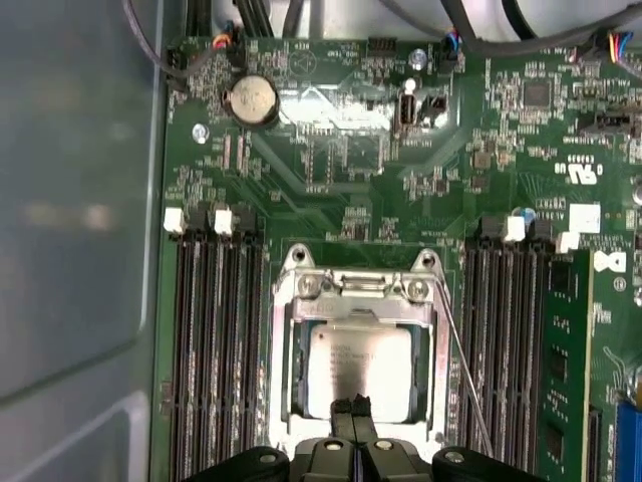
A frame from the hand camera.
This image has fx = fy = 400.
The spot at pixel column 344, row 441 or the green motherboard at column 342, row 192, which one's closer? the spot at pixel column 344, row 441
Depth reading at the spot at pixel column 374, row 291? 16.6 centimetres
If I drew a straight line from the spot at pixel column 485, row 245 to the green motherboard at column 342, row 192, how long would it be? 6.2 centimetres
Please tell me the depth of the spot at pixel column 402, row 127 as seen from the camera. 16.2 centimetres
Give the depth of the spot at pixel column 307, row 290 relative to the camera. 16.7 centimetres
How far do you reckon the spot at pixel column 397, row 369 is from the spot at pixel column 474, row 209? 7.5 centimetres
